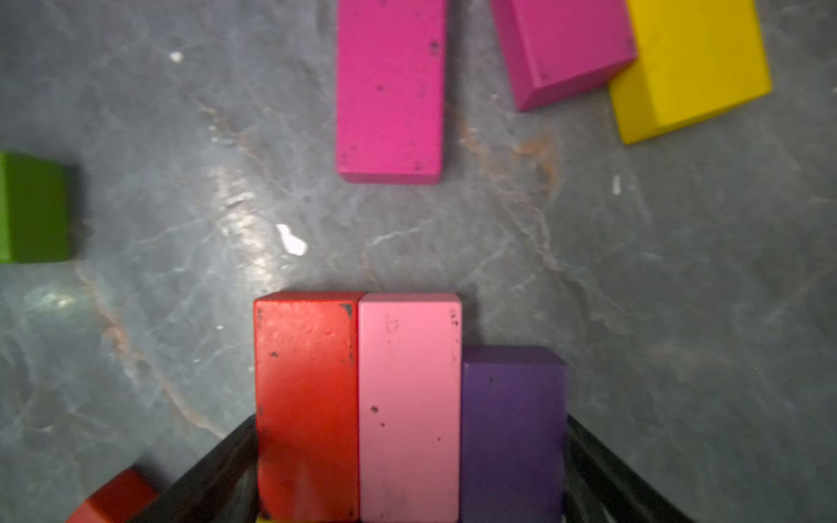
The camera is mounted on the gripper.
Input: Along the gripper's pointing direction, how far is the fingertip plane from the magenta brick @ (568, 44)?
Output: 2.8 cm
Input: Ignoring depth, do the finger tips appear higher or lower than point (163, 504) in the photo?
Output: Higher
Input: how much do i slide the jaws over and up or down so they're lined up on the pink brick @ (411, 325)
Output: Left by 0.0 cm / up by 3.7 cm
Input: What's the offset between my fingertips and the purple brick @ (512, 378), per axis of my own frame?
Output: Right by 2.8 cm / up by 2.5 cm / back by 0.4 cm
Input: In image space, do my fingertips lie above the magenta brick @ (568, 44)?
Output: No
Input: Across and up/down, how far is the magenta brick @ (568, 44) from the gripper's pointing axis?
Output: Right by 4.0 cm / up by 10.1 cm
